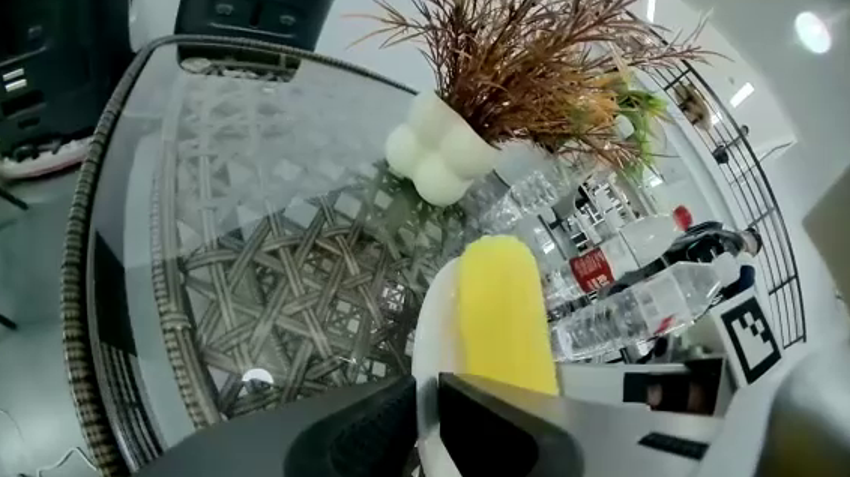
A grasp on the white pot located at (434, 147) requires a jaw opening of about 0.078m.
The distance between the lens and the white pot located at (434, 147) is 0.175m.
